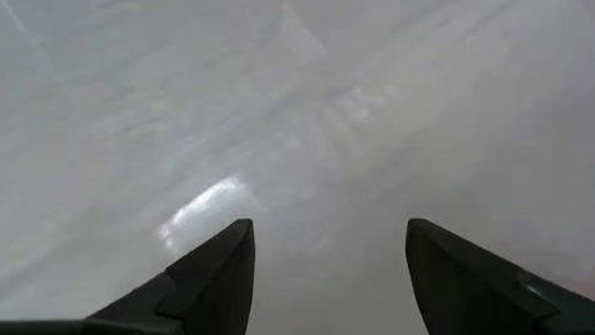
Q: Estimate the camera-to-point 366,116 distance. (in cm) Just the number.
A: 23
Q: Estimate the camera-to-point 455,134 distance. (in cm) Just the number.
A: 24
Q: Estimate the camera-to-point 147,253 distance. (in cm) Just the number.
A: 19
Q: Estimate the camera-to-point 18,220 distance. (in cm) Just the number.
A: 19
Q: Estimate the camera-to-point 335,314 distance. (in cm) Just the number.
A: 20
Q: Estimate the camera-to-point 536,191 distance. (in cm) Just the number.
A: 24
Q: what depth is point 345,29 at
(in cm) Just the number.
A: 25
